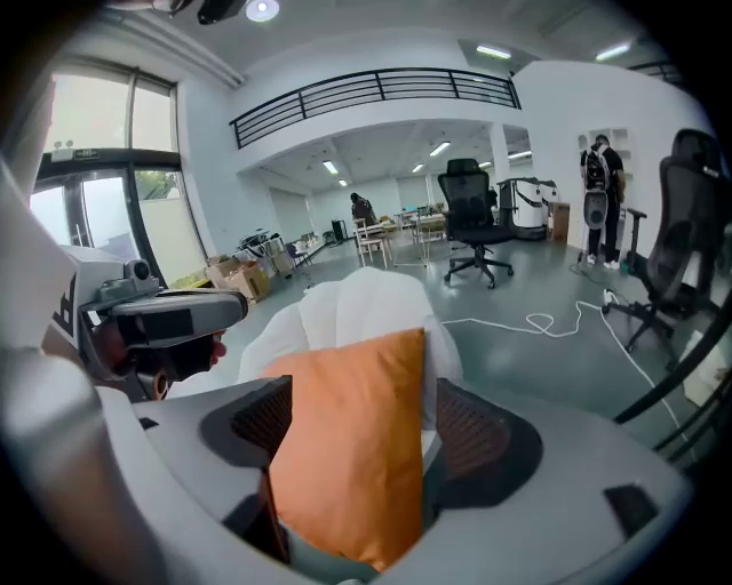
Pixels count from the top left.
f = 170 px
### Give me the difference in range between the spot at (455,200) and the spot at (293,314), the first being farther. Give it in m. Just the number.
0.60

### How far apart are the spot at (293,314) and the spot at (455,200) in real space, point to point? Give it in m. Just the number.
1.69

### Tell me how far into the scene the spot at (484,363) sits, measured from the camera. Give it in m. Just the number.
0.68

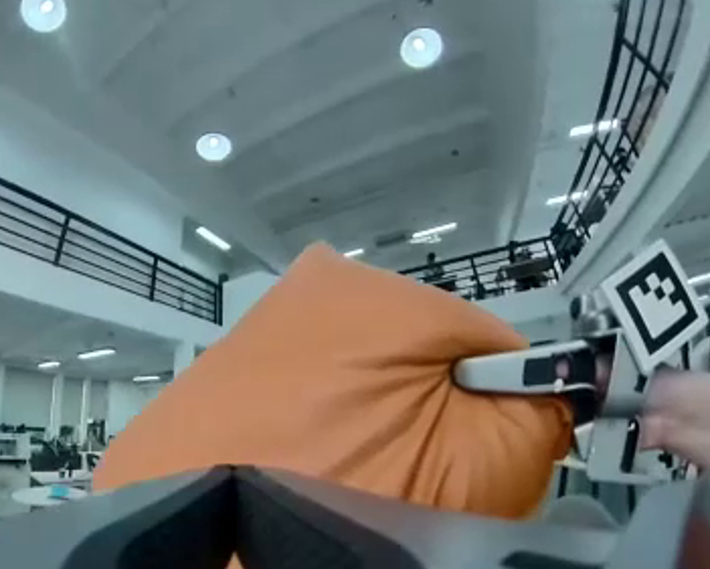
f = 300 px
### Give me the difference in range between the spot at (365,173) and the spot at (11,276), the first being farther. Give it in m. Just the number.
5.33

### How far apart are the spot at (365,173) and the spot at (11,276) in real space, point to point? Give it in m. Just the number.
6.80

### Tell me how far into the scene the spot at (187,152) sits, measured from the camera. Give it in m. Just the number.
5.13

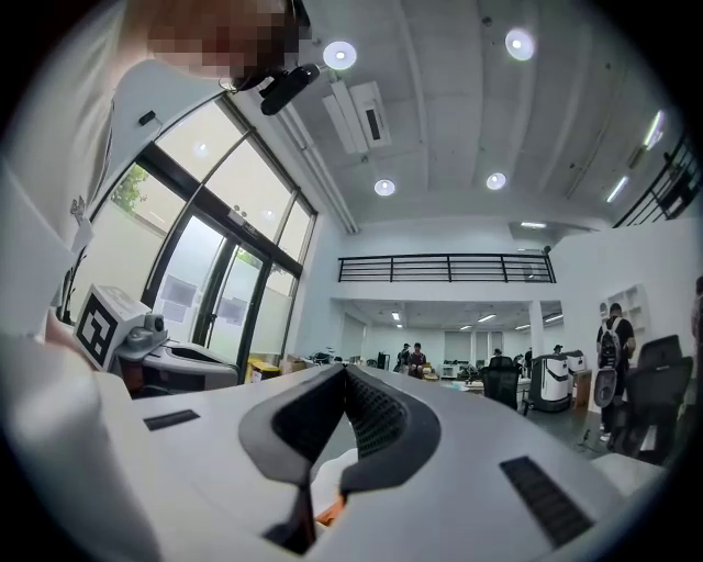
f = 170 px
### Give me the difference in range between the spot at (415,339) and the spot at (283,237), the first being farther. Give it in m. Just the number.
4.11

### How far apart are the spot at (482,169) and the spot at (415,339) in real space, point to point? Give it in m. Just the number.
7.39

### Tell me how far into the scene the spot at (480,243) sits, measured from the camera. Give it in m. Just the number.
3.85

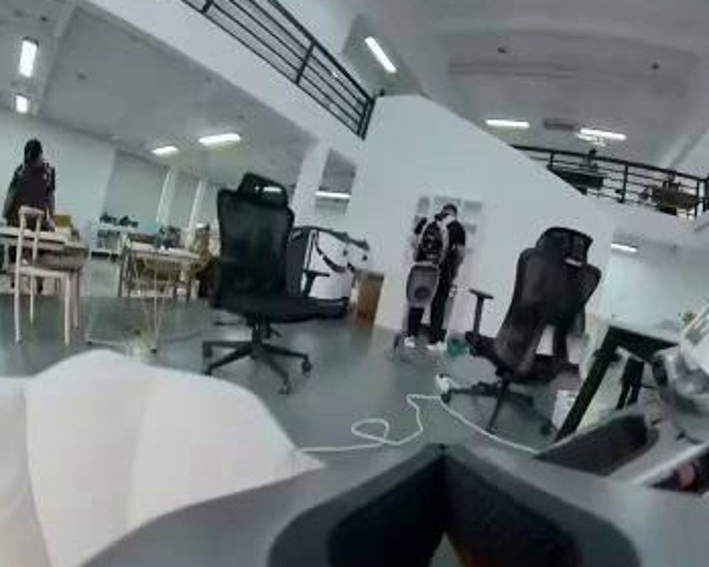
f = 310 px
### Give me the difference in range between the spot at (277,72) and the spot at (427,299), the first being farther. Give it in m. Just the number.
0.51

### How far apart are the spot at (577,194) and the spot at (218,401) in real space, point to point? Give it in m. Just the number.
4.23

### Tell me how far into the scene the spot at (354,137) sits, measured from the camera. Give it in m. Just the number.
4.76

